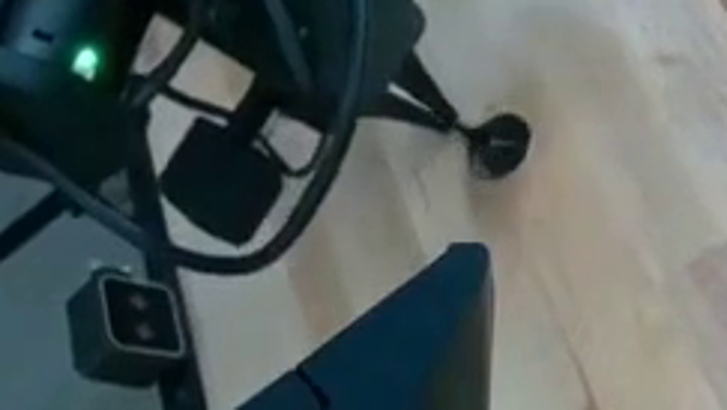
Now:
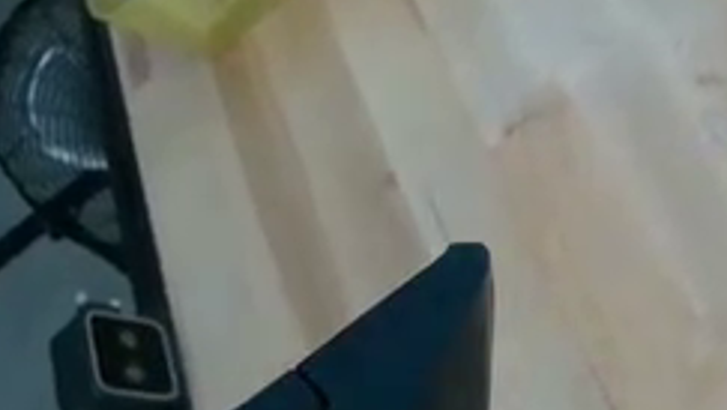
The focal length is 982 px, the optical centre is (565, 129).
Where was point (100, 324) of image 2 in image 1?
[112, 287]
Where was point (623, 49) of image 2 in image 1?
[594, 32]
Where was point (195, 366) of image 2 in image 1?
[200, 327]
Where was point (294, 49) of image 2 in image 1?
hidden
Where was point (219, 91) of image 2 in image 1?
[223, 71]
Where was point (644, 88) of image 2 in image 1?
[612, 68]
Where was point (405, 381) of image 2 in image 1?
on the gripper
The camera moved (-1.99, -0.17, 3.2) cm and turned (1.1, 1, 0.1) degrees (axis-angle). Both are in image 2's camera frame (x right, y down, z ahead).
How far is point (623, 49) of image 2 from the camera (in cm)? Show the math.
Match in image 1: (594, 32)
Lens distortion: small
Without the rotation = (594, 32) rotated by (-1.1, -1, -0.1) degrees = (577, 51)
Disparity in x = 577 - 623 = -46 px
Pixels from centre = 577 - 565 = 12 px
Depth = (focal length × move right - pixels from centre × move ahead) / disparity = (982 × (-1.99) - 12 × 3.2) / (-46) = (-1954.18 - 38.4) / (-46) = -1992.58 / (-46) = 43.3 cm
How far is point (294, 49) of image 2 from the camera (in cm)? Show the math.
Match in image 1: hidden, so can't triangulate
Depth by eye ≈ 52.5 cm
